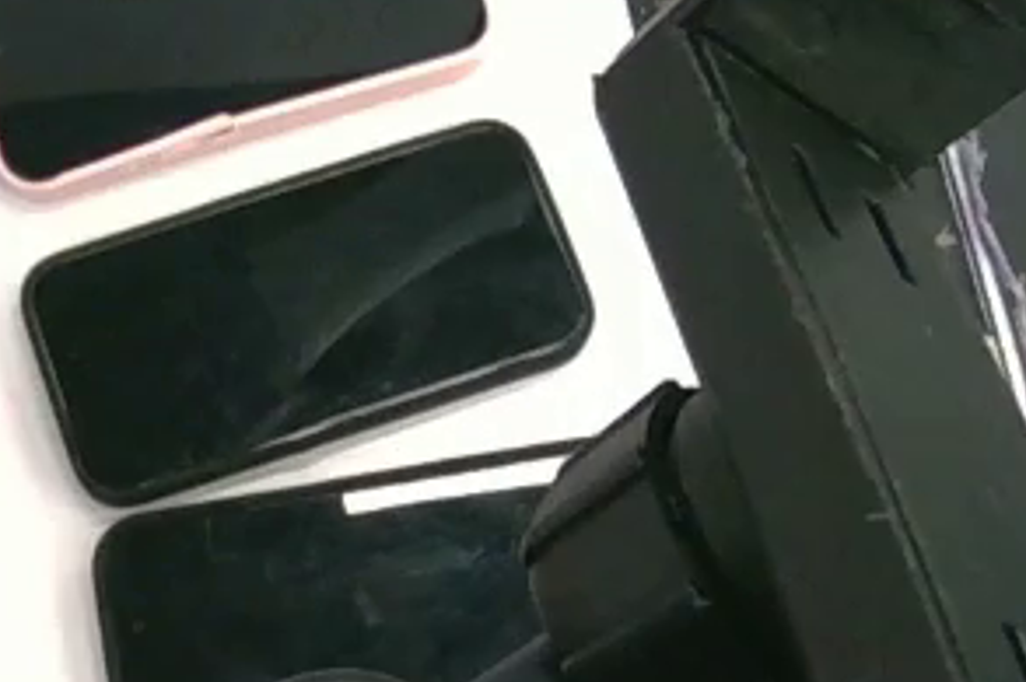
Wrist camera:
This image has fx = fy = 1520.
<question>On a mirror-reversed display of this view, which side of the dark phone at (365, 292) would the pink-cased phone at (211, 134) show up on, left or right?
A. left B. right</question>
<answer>B</answer>
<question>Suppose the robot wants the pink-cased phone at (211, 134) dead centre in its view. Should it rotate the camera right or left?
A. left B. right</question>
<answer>A</answer>
